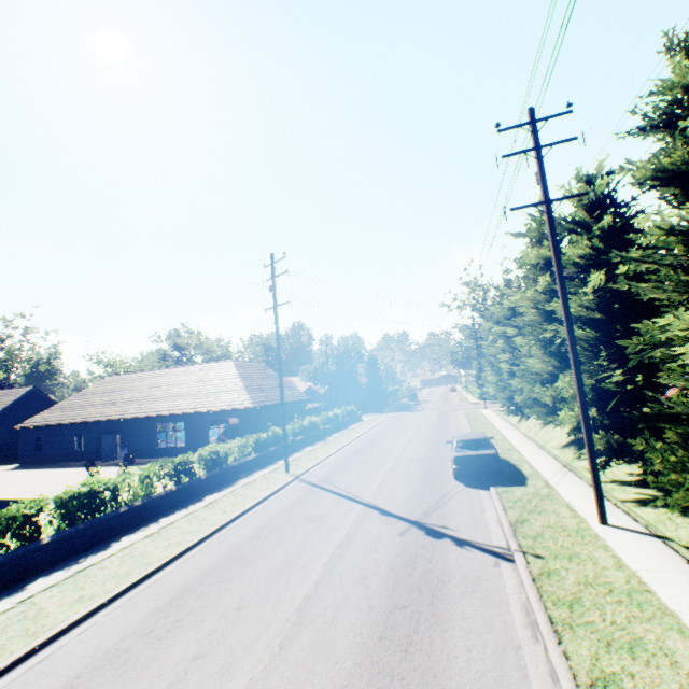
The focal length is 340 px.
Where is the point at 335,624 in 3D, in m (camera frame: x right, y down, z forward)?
(-0.17, 5.10, 6.27)

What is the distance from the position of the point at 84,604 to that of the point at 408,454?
621 inches

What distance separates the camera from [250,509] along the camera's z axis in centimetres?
1312

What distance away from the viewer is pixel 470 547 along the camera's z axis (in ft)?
28.3

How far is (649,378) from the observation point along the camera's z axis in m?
10.2

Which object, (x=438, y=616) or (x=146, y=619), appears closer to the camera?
(x=438, y=616)

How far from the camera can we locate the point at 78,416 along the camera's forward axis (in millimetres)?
31344

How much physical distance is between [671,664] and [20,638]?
10.8m

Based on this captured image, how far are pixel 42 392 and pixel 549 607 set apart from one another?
5242 cm

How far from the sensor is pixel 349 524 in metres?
10.8

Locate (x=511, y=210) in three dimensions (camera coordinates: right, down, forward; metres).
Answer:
(4.97, -3.98, 10.23)

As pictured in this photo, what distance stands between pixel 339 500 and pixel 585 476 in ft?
30.7

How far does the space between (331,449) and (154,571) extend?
1551 cm

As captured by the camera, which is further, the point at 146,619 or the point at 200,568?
the point at 200,568

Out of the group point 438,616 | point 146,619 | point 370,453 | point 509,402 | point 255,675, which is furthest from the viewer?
point 509,402

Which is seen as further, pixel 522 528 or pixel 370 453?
pixel 370 453

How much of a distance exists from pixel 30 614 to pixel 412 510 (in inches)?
388

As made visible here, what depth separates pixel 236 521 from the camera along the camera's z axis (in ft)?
39.4

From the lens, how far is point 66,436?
31094 mm

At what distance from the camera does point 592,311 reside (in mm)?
12133

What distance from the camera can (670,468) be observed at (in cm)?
667

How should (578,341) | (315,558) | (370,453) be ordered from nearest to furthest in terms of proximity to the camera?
(315,558) → (578,341) → (370,453)

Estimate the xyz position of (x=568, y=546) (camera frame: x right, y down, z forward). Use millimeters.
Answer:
(5228, 4701, 8023)
